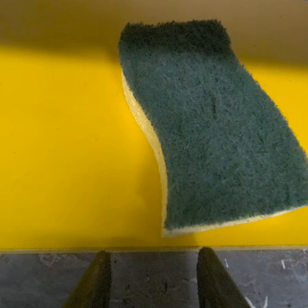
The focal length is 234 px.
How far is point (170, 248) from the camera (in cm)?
10.9
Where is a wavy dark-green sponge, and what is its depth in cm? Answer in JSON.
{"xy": [211, 123], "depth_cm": 10.7}
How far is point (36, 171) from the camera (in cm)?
11.0
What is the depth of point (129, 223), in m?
0.10
